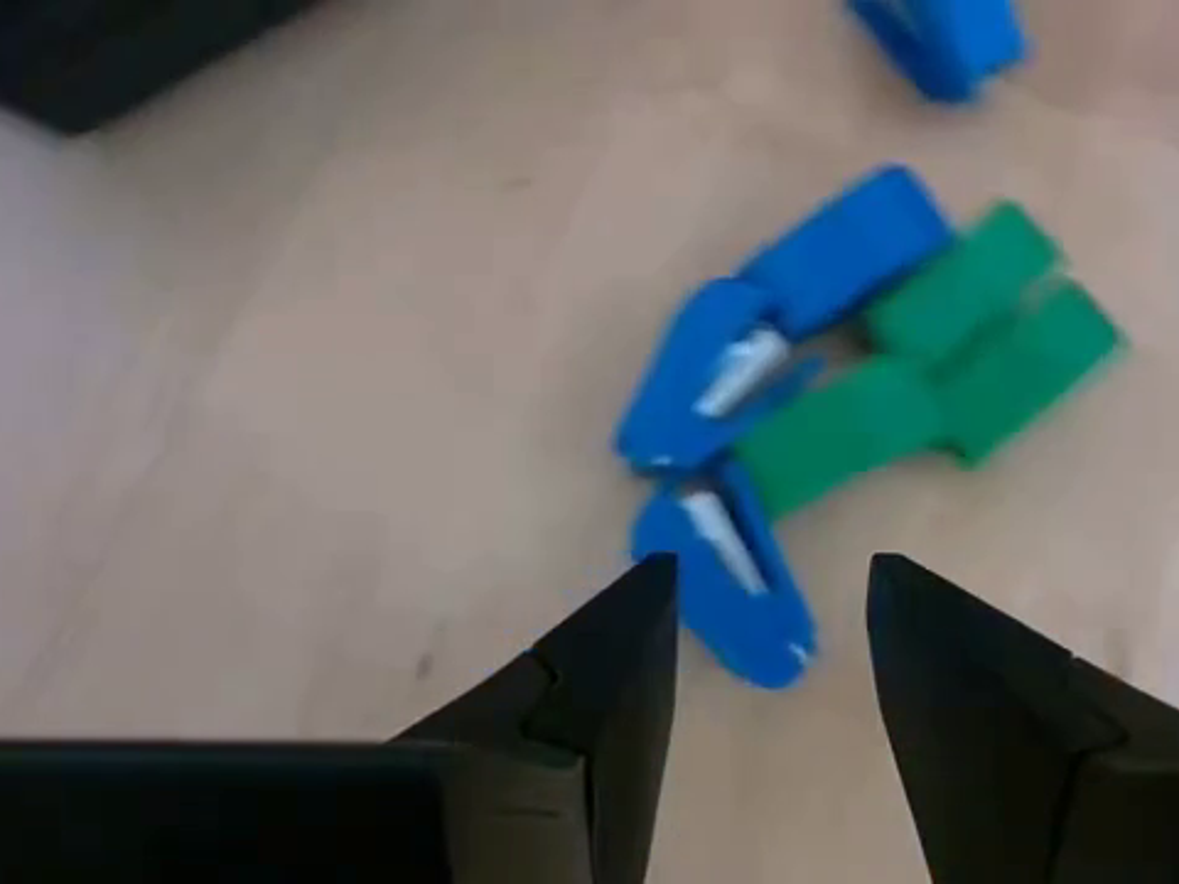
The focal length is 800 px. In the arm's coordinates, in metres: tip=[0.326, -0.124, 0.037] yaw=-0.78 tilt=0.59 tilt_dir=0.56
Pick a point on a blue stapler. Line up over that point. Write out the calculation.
Blue stapler: pixel (703, 524)
Spot straight below the gripper: (728, 598)
Offset right in the image: about -0.004 m
Offset up in the image: about 0.013 m
Image right, in the arm's axes = (cos(yaw), sin(yaw)) = (cos(-0.78), sin(-0.78)) = (0.711, -0.703)
Image up, in the arm's axes = (-sin(yaw), cos(yaw)) = (0.703, 0.711)
Move = offset right * image right + offset up * image up = -0.004 * (0.711, -0.703) + 0.013 * (0.703, 0.711) = (0.006, 0.012) m
Target = tip + move = (0.326, -0.124) + (0.006, 0.012) = (0.332, -0.112) m
Length of the move = sqrt(0.006^2 + 0.012^2) = 0.013 m
Already lined up (within 0.02 m)? 0.013 < 0.02, so yes
